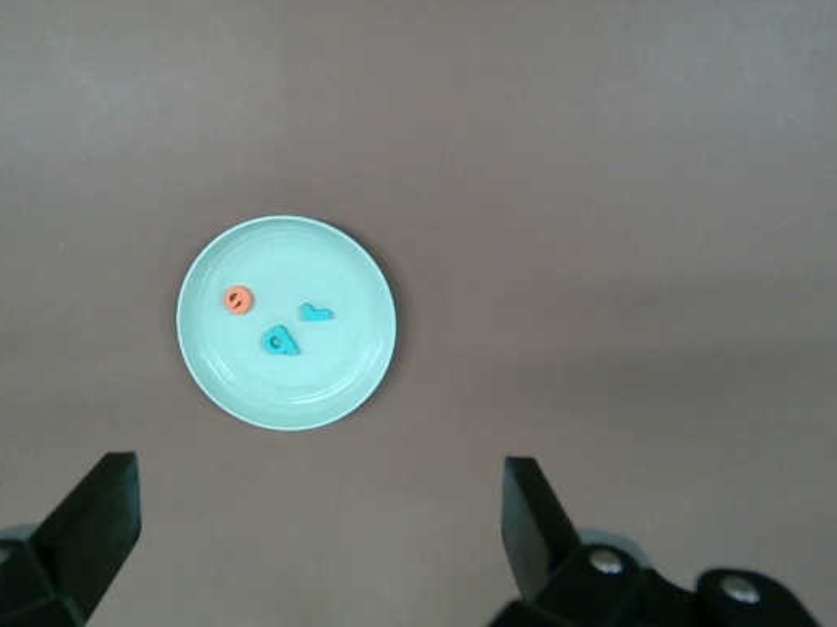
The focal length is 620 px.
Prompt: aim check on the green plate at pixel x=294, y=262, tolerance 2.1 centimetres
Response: Nope.

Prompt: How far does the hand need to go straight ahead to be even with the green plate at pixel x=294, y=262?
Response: 0.409 metres.

